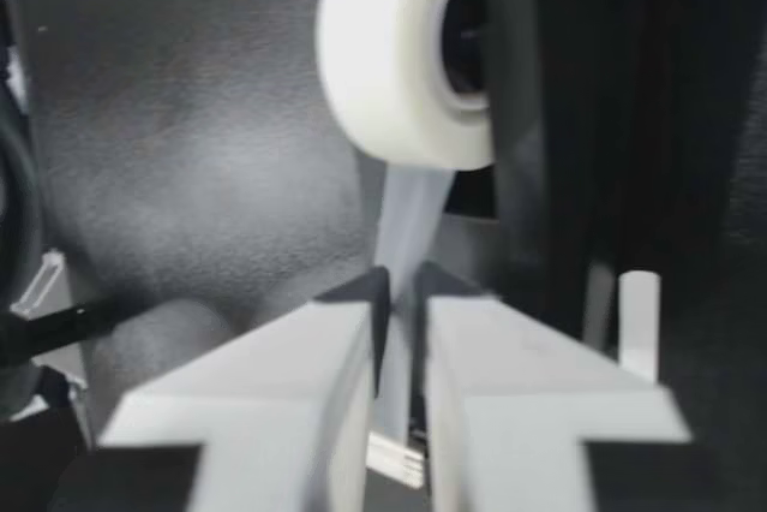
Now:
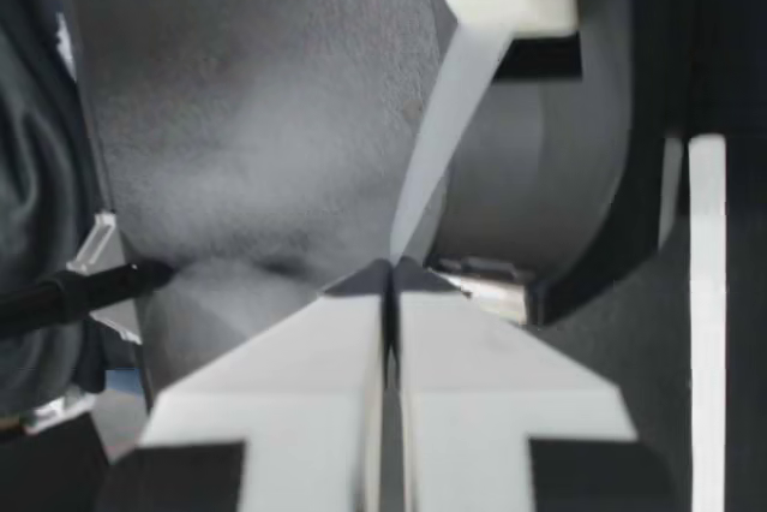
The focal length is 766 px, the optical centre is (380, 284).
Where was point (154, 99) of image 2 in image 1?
[102, 142]
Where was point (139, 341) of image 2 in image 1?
[85, 385]
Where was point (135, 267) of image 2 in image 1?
[81, 311]
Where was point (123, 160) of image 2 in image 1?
[71, 200]
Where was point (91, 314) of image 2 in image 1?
[34, 359]
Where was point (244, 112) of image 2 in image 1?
[190, 168]
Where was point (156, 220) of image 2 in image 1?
[104, 265]
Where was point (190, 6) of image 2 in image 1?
[137, 53]
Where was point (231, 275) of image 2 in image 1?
[176, 331]
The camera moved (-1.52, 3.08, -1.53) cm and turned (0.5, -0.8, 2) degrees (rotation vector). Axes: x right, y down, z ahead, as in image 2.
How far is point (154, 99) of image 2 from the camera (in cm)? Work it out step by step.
Match in image 1: (102, 142)
Lens distortion: small
With the camera's turn undone = (102, 142) rotated by (-0.5, 0.8, -2) degrees = (110, 159)
Disparity in y = 159 - 99 = 60 px
Pixels from centre = 159 - 284 = -125 px
Depth = (focal length * move down - pixels from centre * move ahead) / disparity = (766 * 3.08 - (-125) * (-1.53)) / 60 = (2359.28 - 191.25) / 60 = 2168.03 / 60 = 36.1 cm
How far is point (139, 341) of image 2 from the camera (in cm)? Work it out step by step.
Match in image 1: (85, 385)
Lens distortion: small
With the camera's turn undone = (85, 385) rotated by (-0.5, 0.8, -2) degrees = (101, 401)
Disparity in y = 401 - 341 = 60 px
Pixels from centre = 401 - 284 = 117 px
Depth = (focal length * move down - pixels from centre * move ahead) / disparity = (766 * 3.08 - 117 * (-1.53)) / 60 = (2359.28 - (-179.01)) / 60 = 2538.29 / 60 = 42.3 cm
